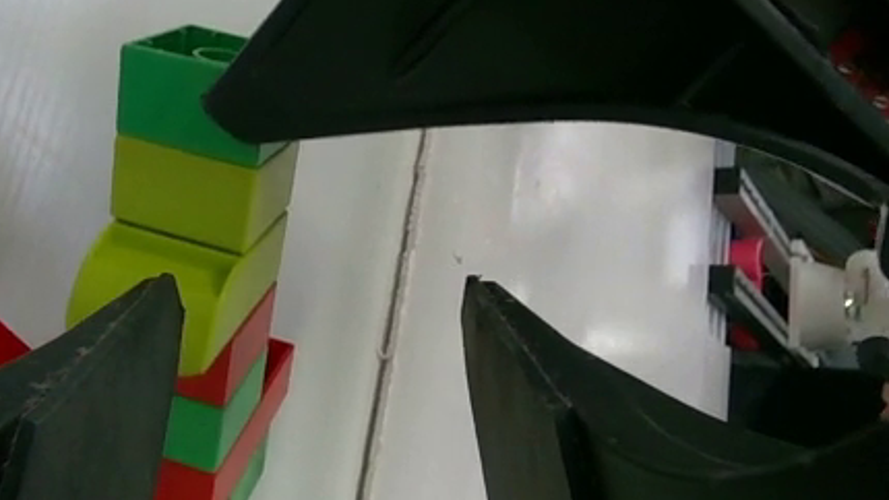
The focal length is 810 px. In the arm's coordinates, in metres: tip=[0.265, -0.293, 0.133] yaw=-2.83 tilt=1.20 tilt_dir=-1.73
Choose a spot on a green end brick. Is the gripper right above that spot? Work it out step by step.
Green end brick: pixel (170, 69)
Going straight down, the gripper lands at: (214, 300)
Gap right in the picture ~ -0.015 m
Gap up in the picture ~ 0.046 m
Picture right, in the arm's axes = (cos(yaw), sin(yaw)) = (cos(-2.83), sin(-2.83)) = (-0.952, -0.307)
Picture up, in the arm's axes = (-sin(yaw), cos(yaw)) = (0.307, -0.952)
Move = gap right * picture right + gap up * picture up = -0.015 * (-0.952, -0.307) + 0.046 * (0.307, -0.952) = (0.028, -0.039) m
Target = tip + move = (0.265, -0.293) + (0.028, -0.039) = (0.293, -0.332) m
Length of the move = sqrt(0.028**2 + (-0.039)**2) = 0.048 m
Lined up (within 0.02 m)? 0.048 >= 0.02, so no
